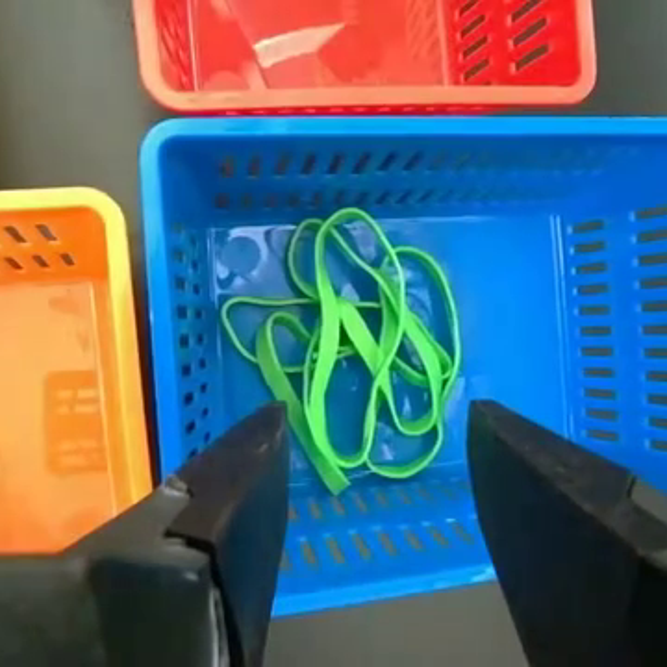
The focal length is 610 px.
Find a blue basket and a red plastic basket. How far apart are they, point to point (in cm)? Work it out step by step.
Blue basket: pixel (564, 210), depth ~ 20.9 cm
Red plastic basket: pixel (243, 56), depth ~ 19.1 cm
Difference across the image ~ 11.8 cm
Depth difference = 20.9 - 19.1 = 1.8 cm
Distance = sqrt(difference across the image**2 + depth difference**2) = sqrt(11.8**2 + 1.8**2) = 11.9 cm
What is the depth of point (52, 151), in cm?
18.3
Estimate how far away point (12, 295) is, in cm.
17.6
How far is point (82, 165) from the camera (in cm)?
18.4
